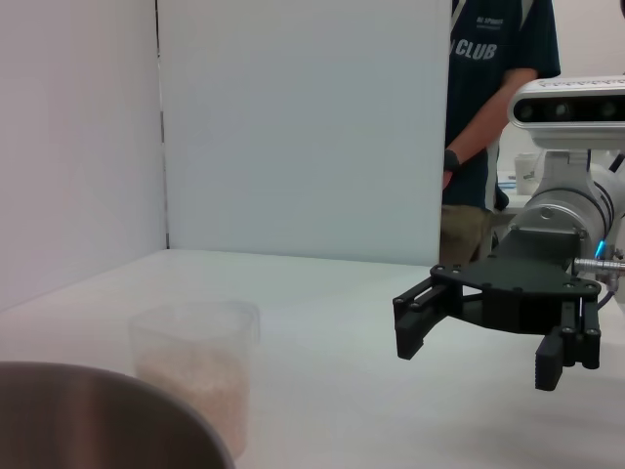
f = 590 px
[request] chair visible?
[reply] No.
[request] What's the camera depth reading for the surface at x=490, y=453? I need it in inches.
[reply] 13.6 inches.
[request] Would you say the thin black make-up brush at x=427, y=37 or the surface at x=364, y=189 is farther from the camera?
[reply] No thin black make-up brush in this image.
